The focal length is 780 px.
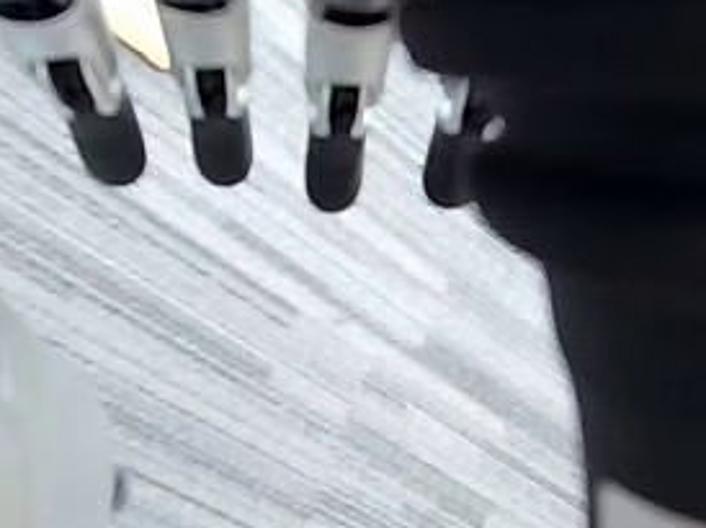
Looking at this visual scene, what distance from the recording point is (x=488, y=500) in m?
0.652

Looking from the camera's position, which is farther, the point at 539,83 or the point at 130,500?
the point at 130,500

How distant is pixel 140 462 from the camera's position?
1.667 feet

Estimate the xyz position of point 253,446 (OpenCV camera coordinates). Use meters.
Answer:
(-0.073, 0.134, 0.552)

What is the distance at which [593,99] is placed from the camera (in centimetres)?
4.9

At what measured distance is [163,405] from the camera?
0.524m

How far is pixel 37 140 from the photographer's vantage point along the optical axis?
515 millimetres

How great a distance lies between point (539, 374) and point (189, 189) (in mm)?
356

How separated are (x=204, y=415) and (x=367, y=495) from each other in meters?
0.148

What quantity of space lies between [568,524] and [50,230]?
1.657 feet

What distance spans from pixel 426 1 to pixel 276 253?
54.3cm

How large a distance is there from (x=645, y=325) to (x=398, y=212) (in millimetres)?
611

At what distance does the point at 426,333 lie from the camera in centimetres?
65.1

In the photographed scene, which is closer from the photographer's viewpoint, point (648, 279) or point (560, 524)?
point (648, 279)

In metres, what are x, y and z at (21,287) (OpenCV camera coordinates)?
(-0.213, 0.015, 0.493)

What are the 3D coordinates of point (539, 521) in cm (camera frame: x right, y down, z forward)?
(16.5, 22.9, 67.6)

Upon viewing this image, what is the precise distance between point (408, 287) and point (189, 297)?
0.627ft

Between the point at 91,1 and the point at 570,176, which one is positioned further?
the point at 91,1

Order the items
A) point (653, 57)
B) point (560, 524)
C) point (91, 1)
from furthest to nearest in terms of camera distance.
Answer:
point (560, 524) > point (91, 1) > point (653, 57)

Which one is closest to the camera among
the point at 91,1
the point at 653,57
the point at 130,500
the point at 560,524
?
the point at 653,57

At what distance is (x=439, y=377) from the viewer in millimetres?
650

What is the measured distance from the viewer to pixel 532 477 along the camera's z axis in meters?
0.680

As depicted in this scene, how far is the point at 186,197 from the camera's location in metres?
0.563
